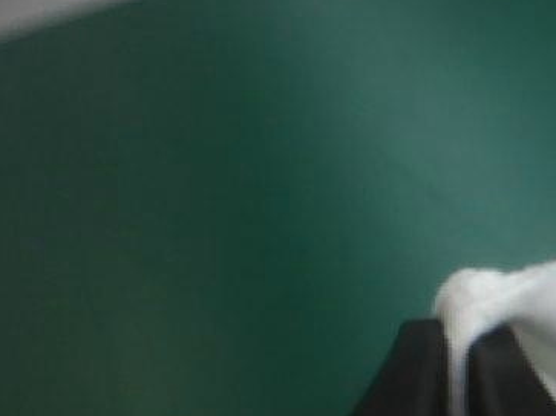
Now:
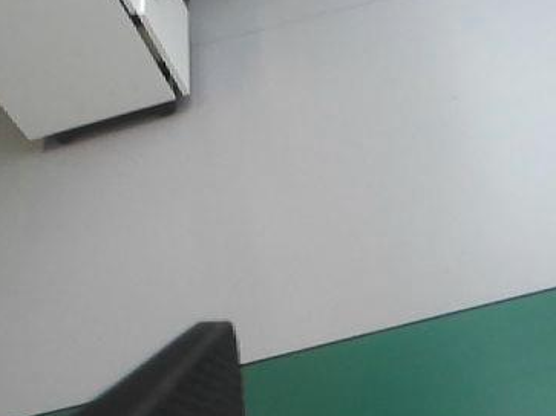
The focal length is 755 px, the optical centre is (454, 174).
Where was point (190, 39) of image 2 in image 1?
out of view
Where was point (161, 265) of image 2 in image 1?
hidden
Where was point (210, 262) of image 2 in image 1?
hidden
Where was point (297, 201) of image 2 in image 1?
hidden
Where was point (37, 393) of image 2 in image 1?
out of view
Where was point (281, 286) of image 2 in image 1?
hidden
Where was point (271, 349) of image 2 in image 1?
hidden
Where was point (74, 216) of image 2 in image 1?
out of view
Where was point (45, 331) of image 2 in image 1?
out of view
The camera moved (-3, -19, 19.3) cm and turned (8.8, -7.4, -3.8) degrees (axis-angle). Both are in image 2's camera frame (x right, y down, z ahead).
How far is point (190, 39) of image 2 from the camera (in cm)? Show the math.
Same point in image 1: out of view, so can't triangulate
Estimated depth ≈ 226.8 cm
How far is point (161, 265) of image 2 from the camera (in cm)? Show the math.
Same point in image 1: hidden, so can't triangulate
Estimated depth ≈ 168.0 cm
